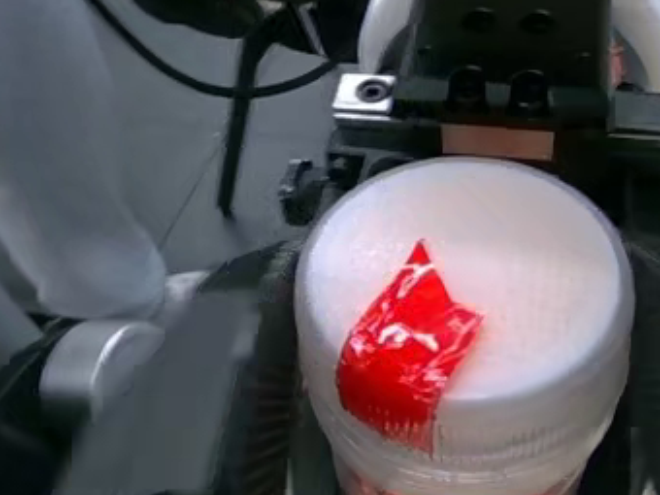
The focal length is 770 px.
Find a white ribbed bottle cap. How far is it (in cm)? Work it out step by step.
Position in the image: (527, 253)
Opposite edges: (299, 333), (627, 333)
Apparent size = 627 - 299 = 328 px
Actual size ≈ 3.6 cm
Depth = focal length * actual size / apparent size = 770 * 3.6 / 328 = 8.5 cm
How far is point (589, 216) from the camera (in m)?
0.091
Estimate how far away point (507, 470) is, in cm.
7.9
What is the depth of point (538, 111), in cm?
11.9
